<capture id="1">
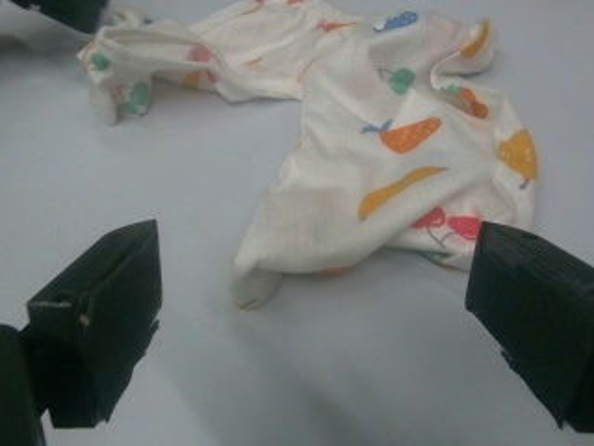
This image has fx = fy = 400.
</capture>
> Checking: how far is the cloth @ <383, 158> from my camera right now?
I'd say 8.4 in.
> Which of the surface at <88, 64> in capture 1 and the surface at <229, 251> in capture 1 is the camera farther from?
I think the surface at <88, 64> in capture 1.
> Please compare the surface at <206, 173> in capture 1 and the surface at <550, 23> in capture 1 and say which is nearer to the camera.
The surface at <206, 173> in capture 1 is the nearer one.
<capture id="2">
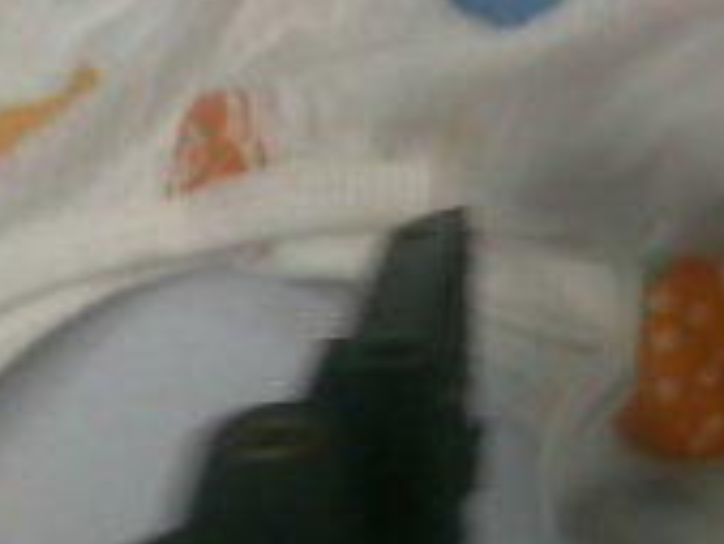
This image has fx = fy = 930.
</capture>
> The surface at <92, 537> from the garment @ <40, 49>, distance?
Somewhere around 4.0 in.
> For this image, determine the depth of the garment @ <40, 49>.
About 7.8 in from the camera.
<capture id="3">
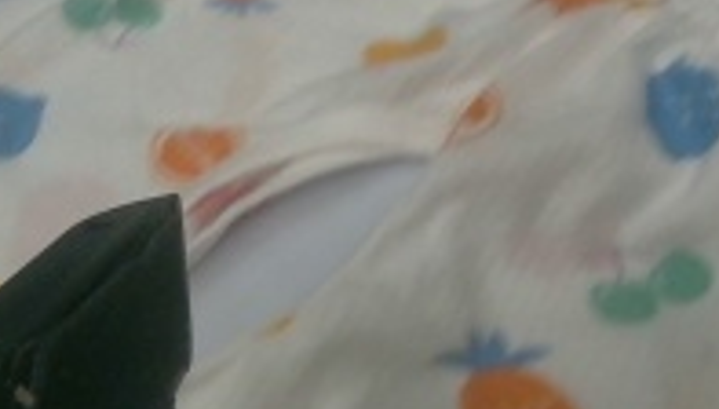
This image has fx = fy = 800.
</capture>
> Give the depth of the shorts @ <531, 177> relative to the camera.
The camera is 7.7 in from the shorts @ <531, 177>.
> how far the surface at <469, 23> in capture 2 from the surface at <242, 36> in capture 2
Best guess: 1.9 in.
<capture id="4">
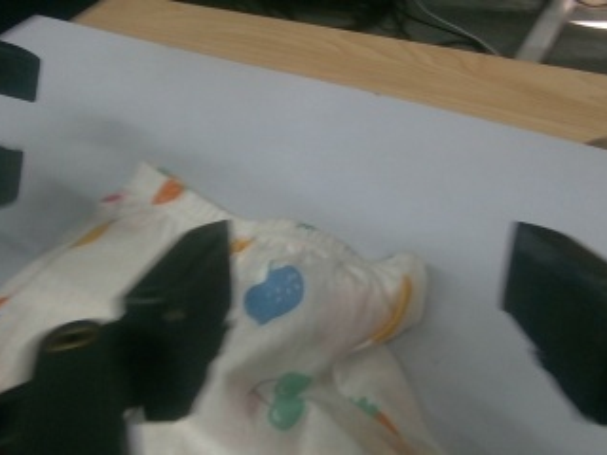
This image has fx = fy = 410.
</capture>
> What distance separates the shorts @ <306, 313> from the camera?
6.1 in.
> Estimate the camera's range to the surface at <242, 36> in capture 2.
Roughly 7.3 in from the viewpoint.
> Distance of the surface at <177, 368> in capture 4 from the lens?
2.8 in, roughly.
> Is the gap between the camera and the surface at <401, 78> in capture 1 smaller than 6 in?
no
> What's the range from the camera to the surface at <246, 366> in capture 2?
Roughly 6.3 in.
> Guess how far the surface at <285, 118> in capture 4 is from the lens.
Depth: 10.9 in.
